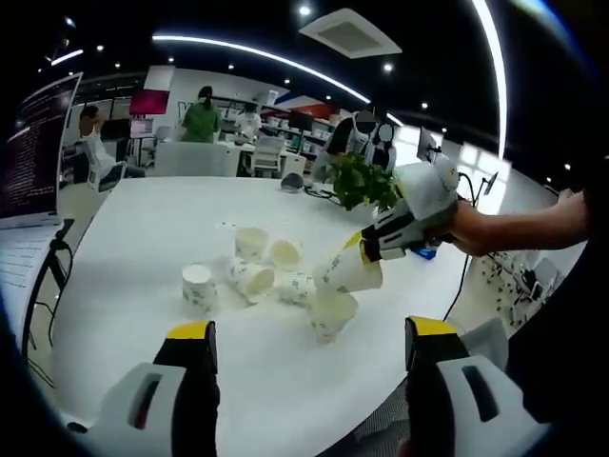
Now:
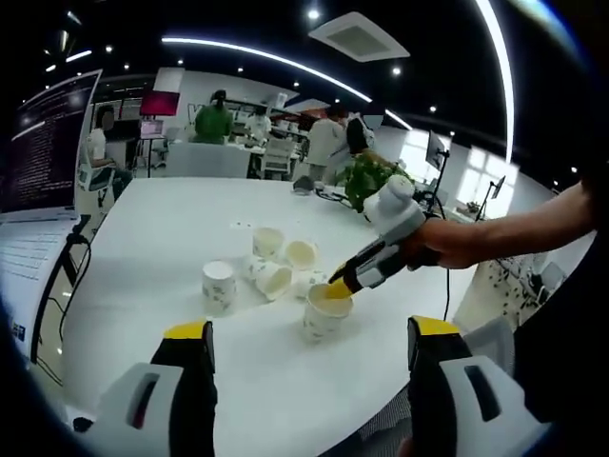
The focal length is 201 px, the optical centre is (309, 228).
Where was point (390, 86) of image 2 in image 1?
[382, 82]
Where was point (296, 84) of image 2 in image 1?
[287, 81]
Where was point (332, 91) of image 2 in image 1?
[323, 88]
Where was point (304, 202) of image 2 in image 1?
[291, 200]
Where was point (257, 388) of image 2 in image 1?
[239, 394]
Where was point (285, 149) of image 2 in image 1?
[276, 147]
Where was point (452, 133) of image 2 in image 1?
[444, 130]
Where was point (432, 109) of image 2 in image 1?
[424, 105]
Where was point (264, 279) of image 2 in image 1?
[245, 281]
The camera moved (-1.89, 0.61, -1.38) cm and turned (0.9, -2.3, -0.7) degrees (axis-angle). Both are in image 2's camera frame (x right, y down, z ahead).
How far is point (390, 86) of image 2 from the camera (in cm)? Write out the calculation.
Match in image 1: (382, 82)
Lens distortion: too large to triangulate
Depth ≈ 321.8 cm
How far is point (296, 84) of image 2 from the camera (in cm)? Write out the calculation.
Match in image 1: (287, 81)
Lens distortion: too large to triangulate
Depth ≈ 395.7 cm
